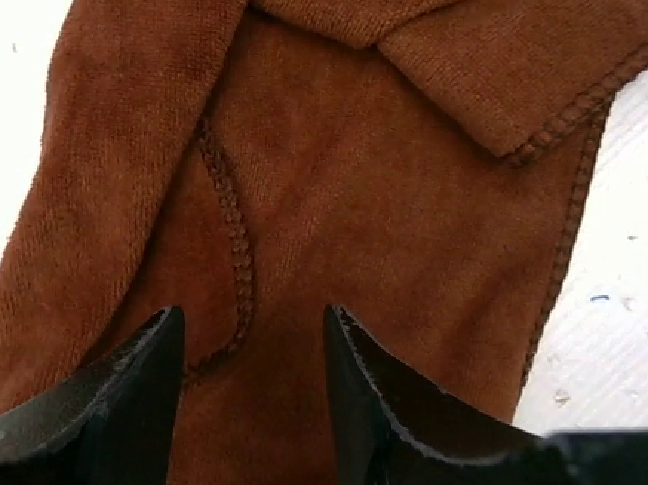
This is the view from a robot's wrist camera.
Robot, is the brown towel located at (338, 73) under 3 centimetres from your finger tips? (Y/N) N
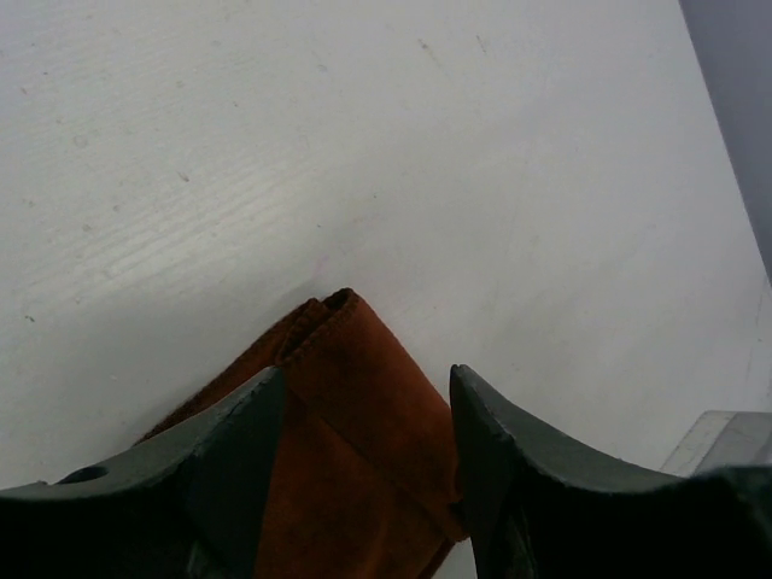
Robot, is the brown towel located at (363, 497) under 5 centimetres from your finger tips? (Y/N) N
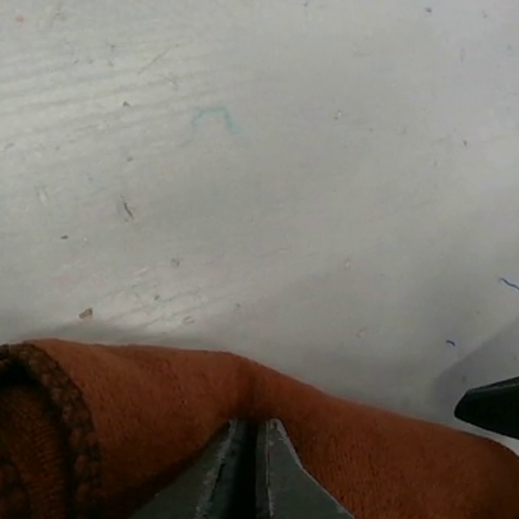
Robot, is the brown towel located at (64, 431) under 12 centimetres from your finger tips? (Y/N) Y
